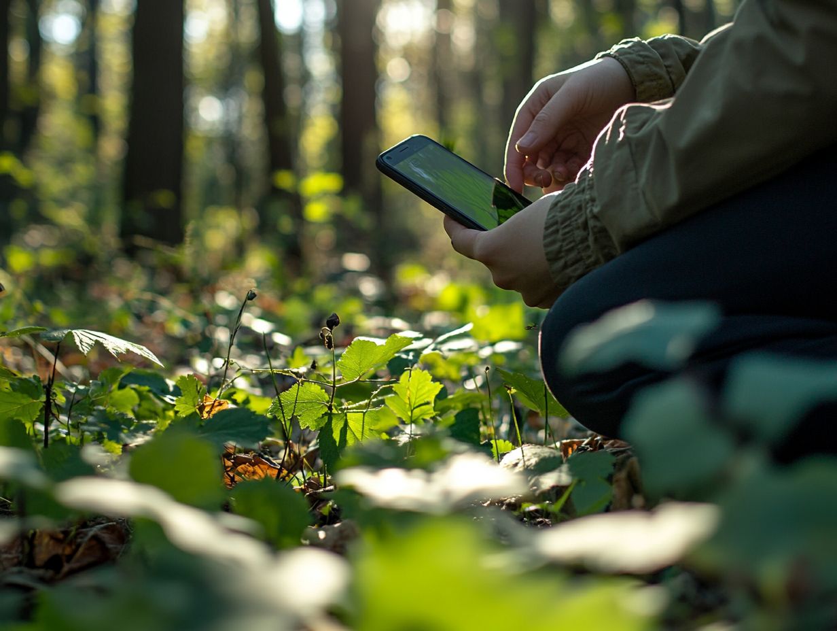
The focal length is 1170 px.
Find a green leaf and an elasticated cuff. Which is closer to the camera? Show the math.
Green leaf: at (638, 337), depth ~ 61.2 cm
Elasticated cuff: at (575, 233), depth ~ 95.3 cm
Compare the depths: 61.2 < 95.3
Answer: green leaf
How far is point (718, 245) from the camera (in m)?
0.906
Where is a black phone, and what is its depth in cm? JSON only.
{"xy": [450, 183], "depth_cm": 115.0}
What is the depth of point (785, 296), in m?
0.911
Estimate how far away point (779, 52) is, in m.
0.842
